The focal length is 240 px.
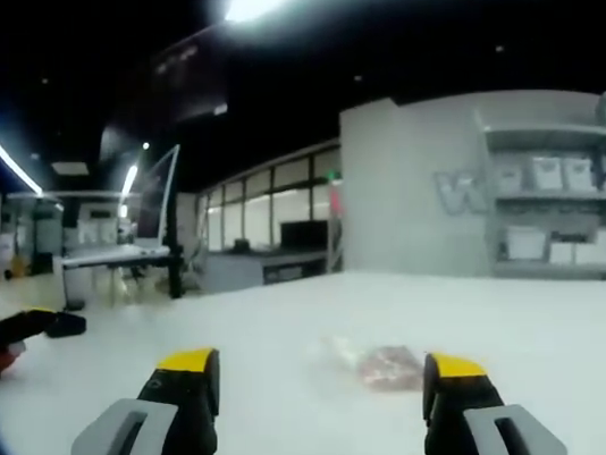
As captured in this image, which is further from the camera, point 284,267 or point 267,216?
point 267,216

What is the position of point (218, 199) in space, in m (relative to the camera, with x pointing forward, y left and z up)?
(5.273, 1.939, 0.668)

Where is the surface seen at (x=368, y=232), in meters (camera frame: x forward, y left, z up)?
(2.839, -0.788, -0.051)

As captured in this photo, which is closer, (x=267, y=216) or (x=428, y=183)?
(x=428, y=183)

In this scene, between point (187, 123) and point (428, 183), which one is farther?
point (428, 183)

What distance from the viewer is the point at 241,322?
42.3 cm

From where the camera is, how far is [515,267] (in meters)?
1.452

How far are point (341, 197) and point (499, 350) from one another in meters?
2.846

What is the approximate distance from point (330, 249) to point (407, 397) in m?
2.669

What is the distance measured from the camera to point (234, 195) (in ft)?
16.505

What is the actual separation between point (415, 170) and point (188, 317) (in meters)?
2.754

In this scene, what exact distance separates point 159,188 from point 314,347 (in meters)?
0.521

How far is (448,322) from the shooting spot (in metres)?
0.362

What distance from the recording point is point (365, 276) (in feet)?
3.241

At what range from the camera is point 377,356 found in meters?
0.242

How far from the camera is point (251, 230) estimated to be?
15.586ft

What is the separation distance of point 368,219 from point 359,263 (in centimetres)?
55.4

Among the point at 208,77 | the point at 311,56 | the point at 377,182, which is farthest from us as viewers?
the point at 377,182

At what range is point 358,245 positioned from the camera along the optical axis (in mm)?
2890

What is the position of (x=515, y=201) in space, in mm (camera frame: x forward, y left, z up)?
(1723, -2141, 318)

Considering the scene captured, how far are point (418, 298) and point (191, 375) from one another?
2.007 feet

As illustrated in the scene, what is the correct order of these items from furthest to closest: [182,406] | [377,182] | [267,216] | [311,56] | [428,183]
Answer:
[267,216]
[377,182]
[428,183]
[311,56]
[182,406]

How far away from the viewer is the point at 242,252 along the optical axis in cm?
257.2
